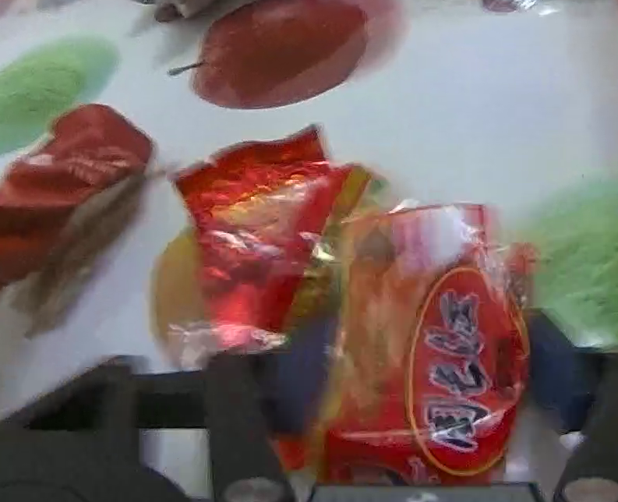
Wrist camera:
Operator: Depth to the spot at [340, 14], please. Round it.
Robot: 26 centimetres
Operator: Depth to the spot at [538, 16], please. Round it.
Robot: 23 centimetres
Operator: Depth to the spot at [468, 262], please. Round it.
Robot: 14 centimetres
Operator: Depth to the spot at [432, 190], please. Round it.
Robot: 20 centimetres
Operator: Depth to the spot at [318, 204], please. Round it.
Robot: 18 centimetres
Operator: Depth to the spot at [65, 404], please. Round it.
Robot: 8 centimetres
